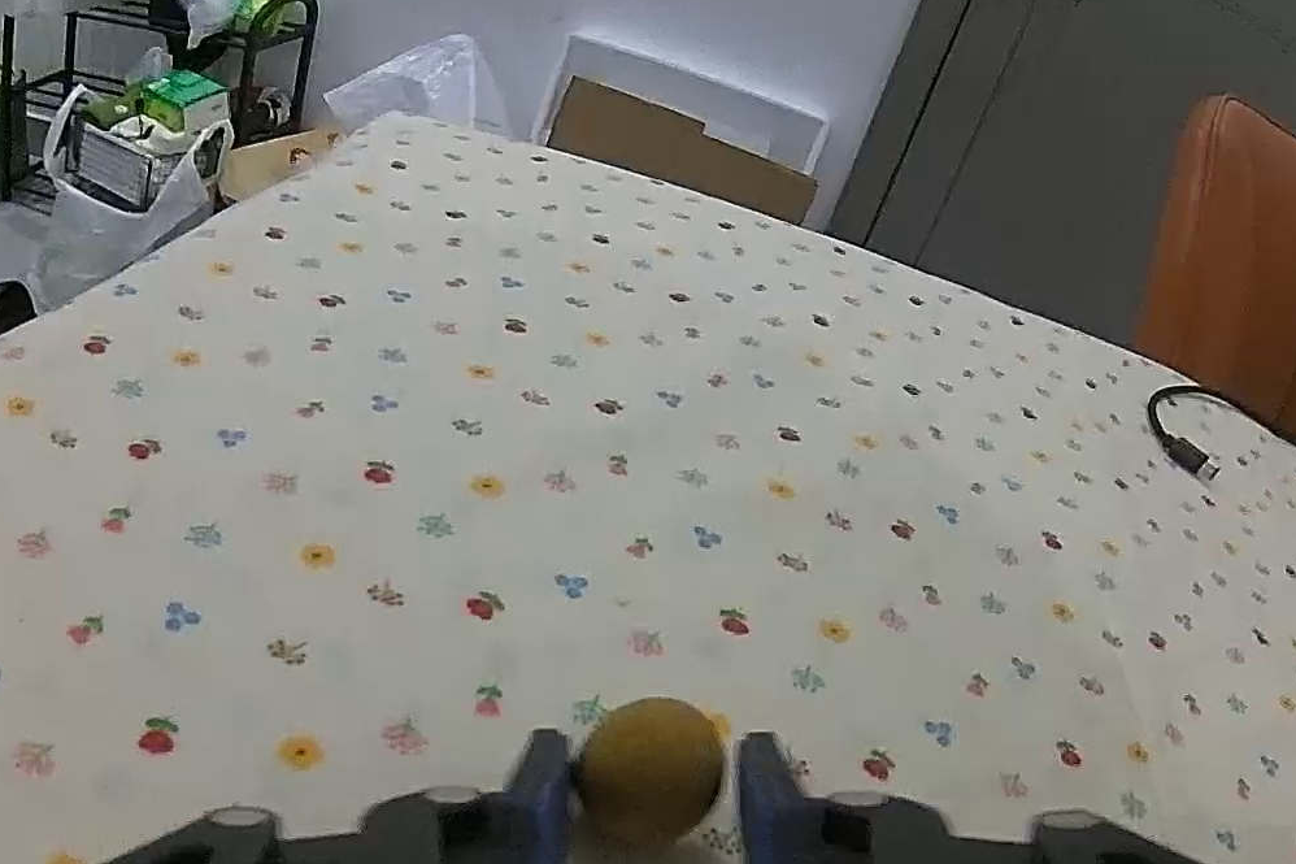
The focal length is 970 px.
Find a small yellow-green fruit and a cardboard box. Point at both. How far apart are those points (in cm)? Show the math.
Small yellow-green fruit: at (651, 764), depth ≈ 14.7 cm
Cardboard box: at (607, 125), depth ≈ 150.8 cm
Gap in the image plane ≈ 71.0 cm
Depth gap = 150.8 - 14.7 = 136.1 cm
Total distance = √(gap in the image plane² + depth gap²) = √(71.0² + 136.1²) = 153.5 cm
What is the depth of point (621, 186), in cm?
41.1
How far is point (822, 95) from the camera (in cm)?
148.8
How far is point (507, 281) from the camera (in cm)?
31.1
